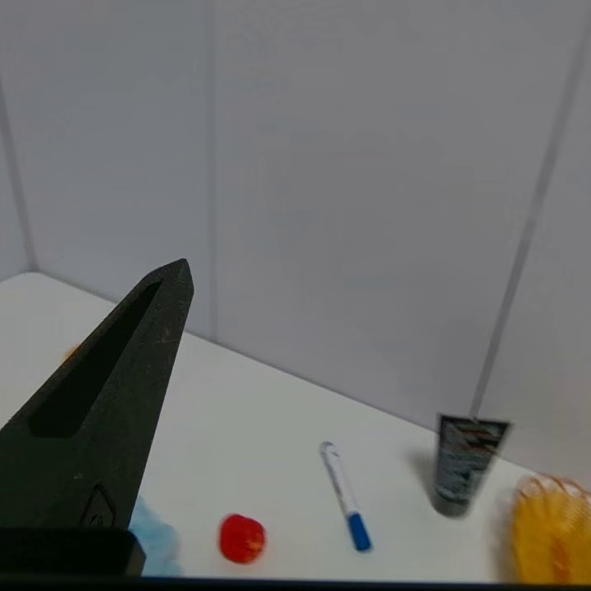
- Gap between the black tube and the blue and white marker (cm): 8.0
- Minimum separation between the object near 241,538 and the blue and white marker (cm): 9.1
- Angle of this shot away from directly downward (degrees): 60
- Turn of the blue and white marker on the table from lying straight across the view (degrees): 77
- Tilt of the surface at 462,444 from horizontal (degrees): 80
